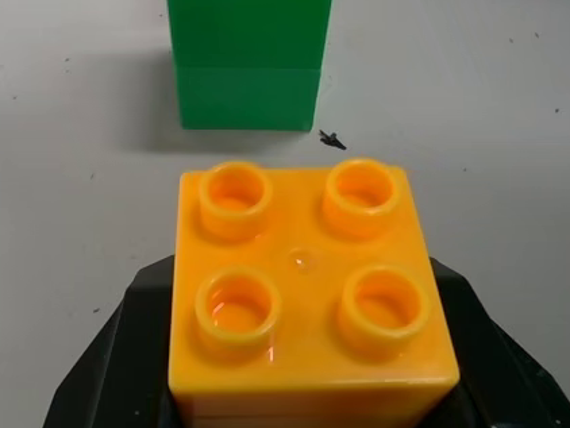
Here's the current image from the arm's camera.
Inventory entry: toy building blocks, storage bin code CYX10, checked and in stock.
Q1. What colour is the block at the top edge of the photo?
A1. Green

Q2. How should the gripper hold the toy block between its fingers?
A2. Grip it squarely by two opposite flat sides with gentle, even pressure so it doesn't slip or twist.

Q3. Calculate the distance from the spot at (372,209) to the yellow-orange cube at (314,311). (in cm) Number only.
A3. 1.6

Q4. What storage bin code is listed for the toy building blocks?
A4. CYX10

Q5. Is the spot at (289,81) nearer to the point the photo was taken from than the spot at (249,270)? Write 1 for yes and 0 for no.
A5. 0

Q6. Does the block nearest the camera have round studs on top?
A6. Yes, it has round, hollow studs on its top face.

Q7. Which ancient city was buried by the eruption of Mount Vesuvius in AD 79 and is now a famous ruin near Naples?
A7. Pompeii

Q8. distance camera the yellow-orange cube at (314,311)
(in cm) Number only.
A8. 6.6

